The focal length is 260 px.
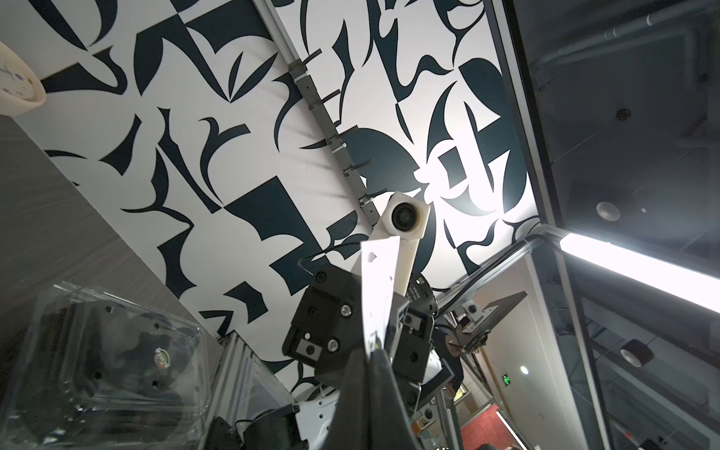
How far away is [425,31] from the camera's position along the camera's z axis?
61.2cm

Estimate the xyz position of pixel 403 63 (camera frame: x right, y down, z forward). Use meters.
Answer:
(0.105, -0.363, 0.616)

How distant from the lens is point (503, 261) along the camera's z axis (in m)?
0.814

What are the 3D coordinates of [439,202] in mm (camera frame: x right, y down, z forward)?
(224, -61, 731)

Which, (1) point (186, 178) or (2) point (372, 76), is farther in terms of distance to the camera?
(2) point (372, 76)

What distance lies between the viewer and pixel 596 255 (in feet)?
2.155

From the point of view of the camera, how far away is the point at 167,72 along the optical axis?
510mm

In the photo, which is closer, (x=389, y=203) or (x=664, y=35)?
(x=389, y=203)

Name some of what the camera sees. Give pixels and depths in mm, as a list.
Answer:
- avocado box (103, 368): 270 mm
- round label (163, 358): 340 mm
- sheet (377, 291): 99 mm

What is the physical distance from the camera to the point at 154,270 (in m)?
0.591

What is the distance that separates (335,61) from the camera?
58.0 cm

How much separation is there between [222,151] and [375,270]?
0.582 meters

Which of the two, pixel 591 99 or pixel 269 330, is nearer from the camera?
pixel 269 330

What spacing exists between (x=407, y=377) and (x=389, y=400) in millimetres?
129

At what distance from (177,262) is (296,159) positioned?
1.129 ft

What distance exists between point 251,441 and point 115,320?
0.759 feet

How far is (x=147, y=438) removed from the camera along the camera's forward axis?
0.305m

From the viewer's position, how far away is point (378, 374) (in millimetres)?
81
